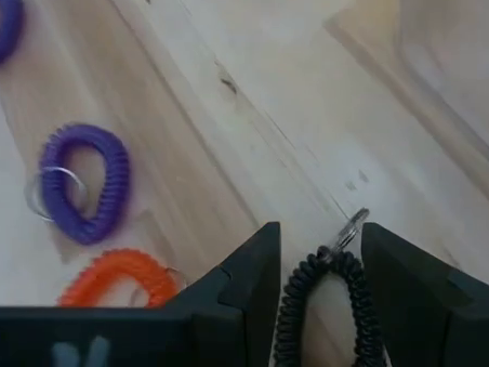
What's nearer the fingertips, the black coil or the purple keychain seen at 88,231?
It would be the black coil.
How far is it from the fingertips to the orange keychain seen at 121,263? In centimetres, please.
It measures 8.2cm.
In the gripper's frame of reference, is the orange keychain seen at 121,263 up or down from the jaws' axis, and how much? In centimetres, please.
Shift 2.5cm down.
